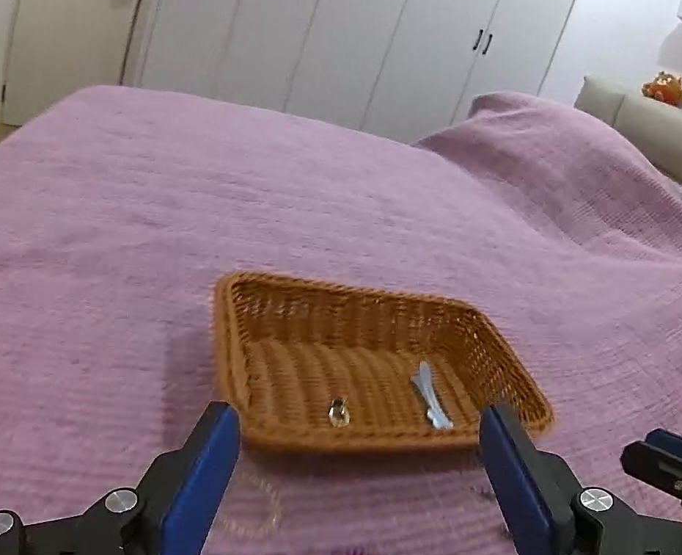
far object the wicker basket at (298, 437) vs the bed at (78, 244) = bed
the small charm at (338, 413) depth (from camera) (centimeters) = 35.9
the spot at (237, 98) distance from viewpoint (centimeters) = 200.9
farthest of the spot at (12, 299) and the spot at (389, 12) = spot at (389, 12)
